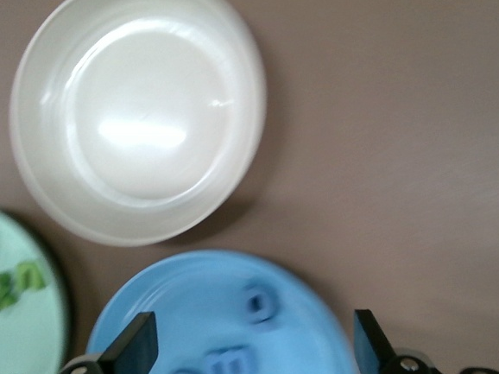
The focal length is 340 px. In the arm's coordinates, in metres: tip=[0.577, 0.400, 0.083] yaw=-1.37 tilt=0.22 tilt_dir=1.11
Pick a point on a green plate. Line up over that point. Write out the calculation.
Green plate: pixel (33, 301)
Where the gripper would land: (279, 280)
Gap right in the picture ~ -0.210 m
Gap up in the picture ~ -0.026 m
Picture right, in the arm's axes = (cos(yaw), sin(yaw)) = (cos(-1.37), sin(-1.37)) = (0.199, -0.980)
Picture up, in the arm's axes = (-sin(yaw), cos(yaw)) = (0.980, 0.199)
Move = gap right * picture right + gap up * picture up = -0.210 * (0.199, -0.980) + (-0.026) * (0.980, 0.199) = (-0.067, 0.201) m
Target = tip + move = (0.577, 0.400) + (-0.067, 0.201) = (0.510, 0.601) m
Distance to move = sqrt((-0.067)**2 + 0.201**2) = 0.212 m
Lined up already (within 0.02 m)? 0.212 >= 0.02, so no
